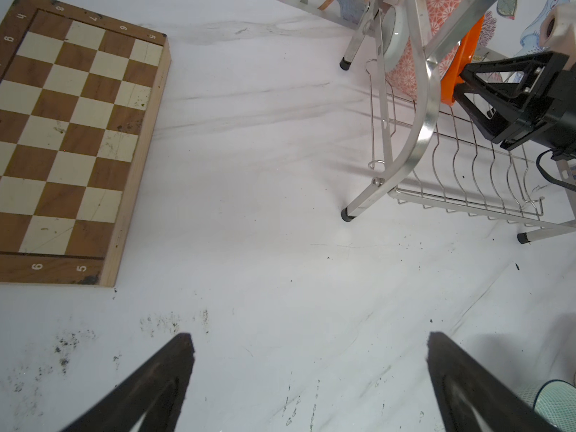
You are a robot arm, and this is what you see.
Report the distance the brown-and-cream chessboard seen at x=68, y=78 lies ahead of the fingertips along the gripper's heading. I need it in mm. Estimated 177 mm.
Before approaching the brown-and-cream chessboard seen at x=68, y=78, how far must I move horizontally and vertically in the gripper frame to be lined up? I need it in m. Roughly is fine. The alignment correction needed for the brown-and-cream chessboard seen at x=68, y=78 in gripper coordinates is 0.21 m left and 0.09 m up.
